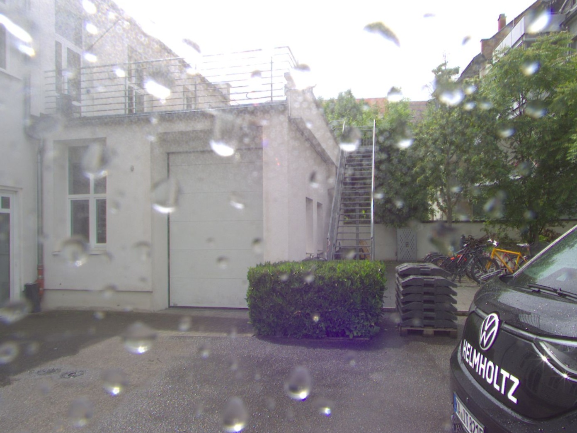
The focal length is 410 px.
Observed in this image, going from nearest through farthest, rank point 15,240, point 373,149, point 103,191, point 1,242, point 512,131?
point 15,240, point 1,242, point 103,191, point 512,131, point 373,149

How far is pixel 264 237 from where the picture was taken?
830 centimetres

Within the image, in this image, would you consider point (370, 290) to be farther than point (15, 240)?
No

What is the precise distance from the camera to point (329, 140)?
12225 mm

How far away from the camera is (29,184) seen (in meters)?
9.11

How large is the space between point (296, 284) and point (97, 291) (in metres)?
5.34

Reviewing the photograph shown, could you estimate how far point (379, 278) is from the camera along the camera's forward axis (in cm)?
594

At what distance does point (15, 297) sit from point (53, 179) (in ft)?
8.39

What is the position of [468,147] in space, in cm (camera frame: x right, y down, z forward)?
(595, -220, 1330)

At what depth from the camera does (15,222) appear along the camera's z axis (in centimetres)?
885

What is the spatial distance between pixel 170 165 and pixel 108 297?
3.07 m

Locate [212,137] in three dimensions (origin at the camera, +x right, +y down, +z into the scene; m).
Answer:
(-1.66, -1.66, 9.05)

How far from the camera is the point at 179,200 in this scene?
367 inches

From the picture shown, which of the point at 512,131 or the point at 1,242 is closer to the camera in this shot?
the point at 1,242

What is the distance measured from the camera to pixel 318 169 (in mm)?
11731

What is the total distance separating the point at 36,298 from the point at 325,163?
850cm

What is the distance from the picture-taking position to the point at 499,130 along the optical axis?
45.0 ft

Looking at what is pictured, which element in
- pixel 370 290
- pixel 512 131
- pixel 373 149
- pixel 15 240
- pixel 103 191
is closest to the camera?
pixel 370 290

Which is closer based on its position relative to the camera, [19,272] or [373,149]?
[19,272]

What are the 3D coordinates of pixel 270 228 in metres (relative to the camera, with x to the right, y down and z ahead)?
(-0.34, 0.24, 8.01)

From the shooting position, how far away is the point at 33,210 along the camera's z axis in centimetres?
917

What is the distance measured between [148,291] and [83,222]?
2758 mm

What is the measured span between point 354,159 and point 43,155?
12.6 m
